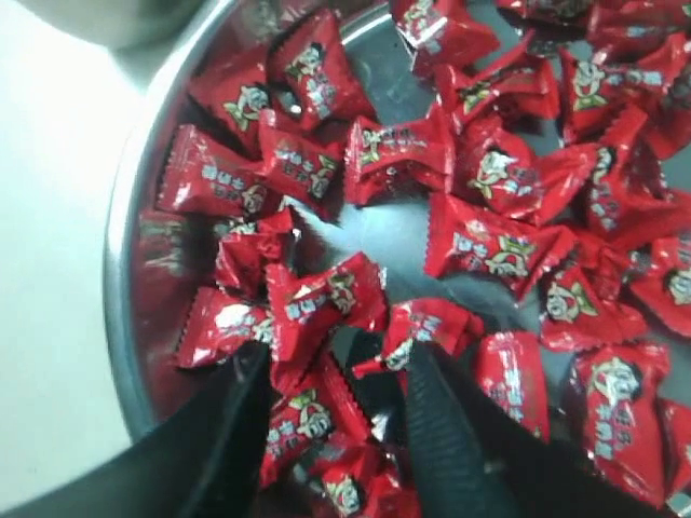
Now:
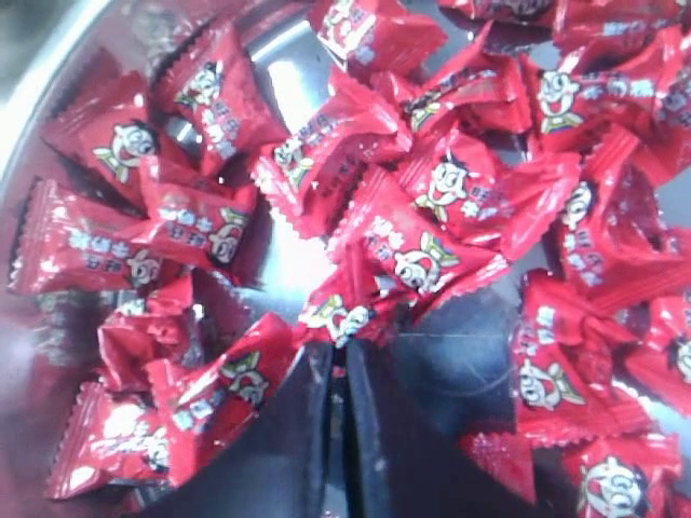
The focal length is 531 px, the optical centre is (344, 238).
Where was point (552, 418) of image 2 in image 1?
[571, 329]
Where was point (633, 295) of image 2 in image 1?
[640, 236]
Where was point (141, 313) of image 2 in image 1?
[253, 233]
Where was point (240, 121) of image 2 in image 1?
[336, 89]
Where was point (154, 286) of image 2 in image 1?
[258, 216]
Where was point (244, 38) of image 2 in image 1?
[341, 25]
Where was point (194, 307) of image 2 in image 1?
[294, 231]
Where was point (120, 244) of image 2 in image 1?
[238, 179]
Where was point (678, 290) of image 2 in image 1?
[674, 233]
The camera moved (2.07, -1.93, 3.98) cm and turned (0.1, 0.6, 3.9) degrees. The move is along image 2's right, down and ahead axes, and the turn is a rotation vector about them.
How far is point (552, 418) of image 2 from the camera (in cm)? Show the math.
Same point in image 1: (571, 329)
Lens distortion: small
With the camera's turn undone = (571, 329) rotated by (-0.1, -0.6, -3.9) degrees = (570, 314)
Disparity in y = 314 - 418 = -104 px
Pixels from centre = 314 - 238 = 76 px
Depth = (focal length * move down - pixels from centre * move ahead) / disparity = (531 * (-1.93) - 76 * 3.98) / (-104) = (-1024.83 - 302.48) / (-104) = -1327.31 / (-104) = 12.8 cm
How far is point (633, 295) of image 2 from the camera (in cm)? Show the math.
Same point in image 1: (640, 236)
Lens distortion: small
With the camera's turn undone = (640, 236) rotated by (-0.1, -0.6, -3.9) degrees = (632, 217)
Disparity in y = 217 - 295 = -78 px
Pixels from centre = 217 - 238 = -21 px
Depth = (focal length * move down - pixels from centre * move ahead) / disparity = (531 * (-1.93) - (-21) * 3.98) / (-78) = (-1024.83 - (-83.58)) / (-78) = -941.25 / (-78) = 12.1 cm
